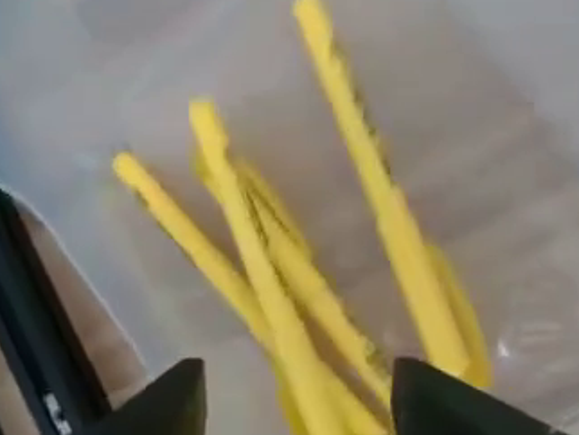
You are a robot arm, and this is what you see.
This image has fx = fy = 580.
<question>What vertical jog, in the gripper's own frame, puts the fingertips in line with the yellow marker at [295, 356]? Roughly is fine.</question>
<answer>2 cm down</answer>
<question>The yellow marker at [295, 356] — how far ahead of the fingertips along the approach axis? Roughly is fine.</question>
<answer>6 cm</answer>
